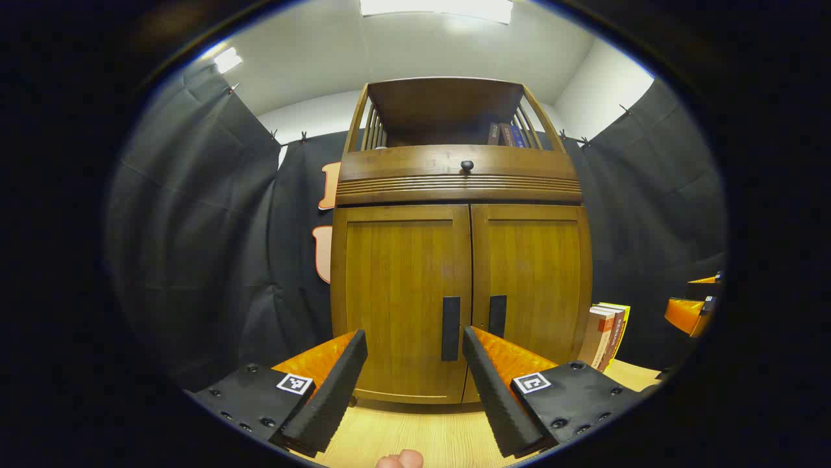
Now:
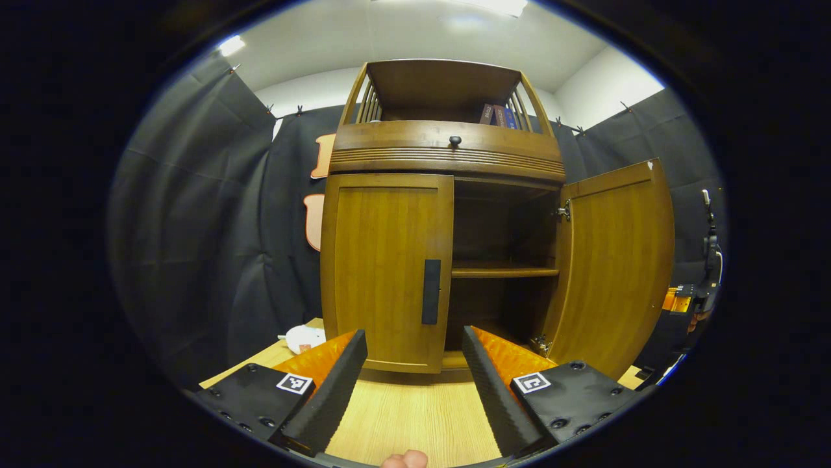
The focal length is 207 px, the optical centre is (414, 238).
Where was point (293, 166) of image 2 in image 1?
[300, 196]
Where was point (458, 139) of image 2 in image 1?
[470, 164]
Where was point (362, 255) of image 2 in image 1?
[375, 294]
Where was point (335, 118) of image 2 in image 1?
[339, 145]
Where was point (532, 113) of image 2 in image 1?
[540, 129]
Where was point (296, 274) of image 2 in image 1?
[307, 305]
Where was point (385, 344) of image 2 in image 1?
[403, 379]
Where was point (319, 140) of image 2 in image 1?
[325, 169]
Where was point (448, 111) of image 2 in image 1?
[453, 132]
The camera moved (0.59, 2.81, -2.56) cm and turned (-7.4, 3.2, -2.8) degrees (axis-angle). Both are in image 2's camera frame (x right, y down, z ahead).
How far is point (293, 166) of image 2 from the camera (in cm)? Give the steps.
Same point in image 1: (300, 196)
Lens distortion: too large to triangulate
Estimated depth ~ 96.6 cm
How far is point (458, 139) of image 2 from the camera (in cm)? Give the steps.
Same point in image 1: (470, 164)
Lens distortion: too large to triangulate
Estimated depth ~ 39.3 cm
